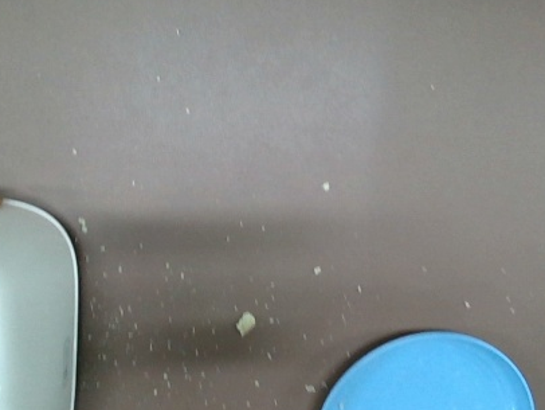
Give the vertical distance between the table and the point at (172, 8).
~0.0 cm
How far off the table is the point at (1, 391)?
~15.4 cm
